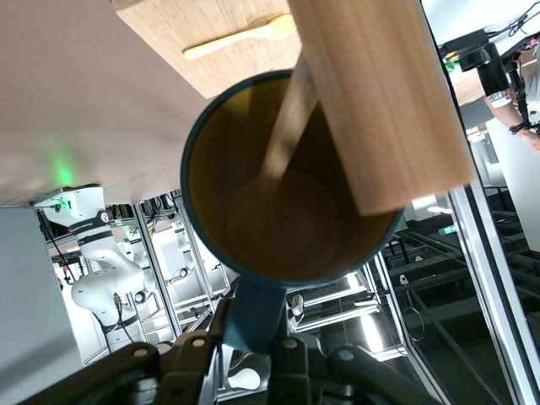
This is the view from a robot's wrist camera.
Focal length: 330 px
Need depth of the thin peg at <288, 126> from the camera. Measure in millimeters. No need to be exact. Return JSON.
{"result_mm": 104}
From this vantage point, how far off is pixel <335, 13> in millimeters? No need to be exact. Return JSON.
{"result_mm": 61}
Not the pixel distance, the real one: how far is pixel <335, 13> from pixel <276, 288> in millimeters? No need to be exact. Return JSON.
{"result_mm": 82}
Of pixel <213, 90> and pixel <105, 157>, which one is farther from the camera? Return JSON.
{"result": "pixel <105, 157>"}
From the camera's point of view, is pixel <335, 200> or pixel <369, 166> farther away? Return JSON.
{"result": "pixel <335, 200>"}
